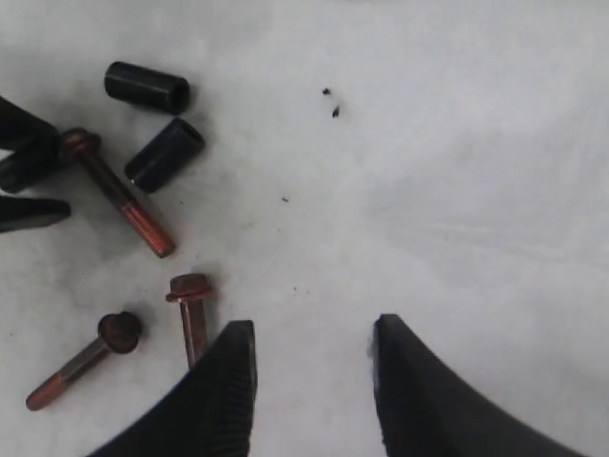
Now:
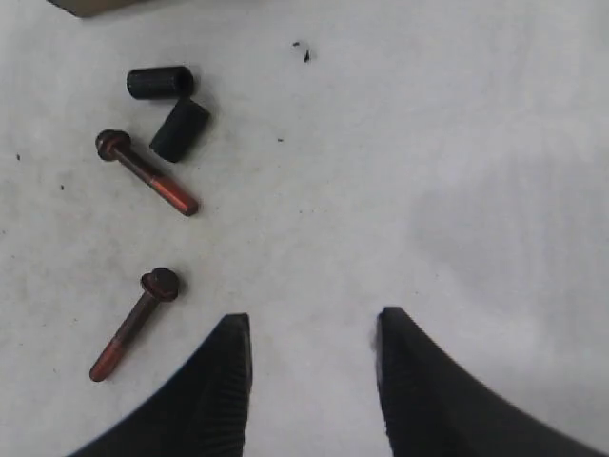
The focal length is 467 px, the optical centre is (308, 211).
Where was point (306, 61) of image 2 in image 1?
[335, 116]
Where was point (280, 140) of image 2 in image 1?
[285, 199]
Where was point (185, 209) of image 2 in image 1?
[158, 250]
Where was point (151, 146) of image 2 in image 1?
[129, 166]
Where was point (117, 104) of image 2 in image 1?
[87, 94]
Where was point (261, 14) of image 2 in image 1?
[287, 35]
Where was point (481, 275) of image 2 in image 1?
hidden
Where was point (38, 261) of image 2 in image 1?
out of view
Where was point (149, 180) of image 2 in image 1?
[121, 206]
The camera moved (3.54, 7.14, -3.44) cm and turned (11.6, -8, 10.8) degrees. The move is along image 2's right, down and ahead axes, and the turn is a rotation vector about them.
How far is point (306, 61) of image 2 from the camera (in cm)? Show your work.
Match in image 1: (335, 116)
Lens distortion: small
With the camera's turn undone = (335, 116) rotated by (-11.6, 8, -10.8) degrees = (390, 201)
Shift in y = 201 - 61 = 140 px
Pixels from centre = 201 - 211 = -10 px
Depth = (focal length * move down - pixels from centre * move ahead) / shift = (467 * 7.14 - (-10) * (-3.44)) / 140 = (3334.38 - 34.4) / 140 = 3299.98 / 140 = 23.6 cm
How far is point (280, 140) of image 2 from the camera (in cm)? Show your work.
Match in image 1: (285, 199)
Lens distortion: small
With the camera's turn undone = (285, 199) rotated by (-11.6, 8, -10.8) degrees = (358, 293)
Shift in y = 293 - 140 = 153 px
Pixels from centre = 293 - 211 = 82 px
Depth = (focal length * move down - pixels from centre * move ahead) / shift = (467 * 7.14 - 82 * (-3.44)) / 153 = (3334.38 - (-282.08)) / 153 = 3616.46 / 153 = 23.6 cm
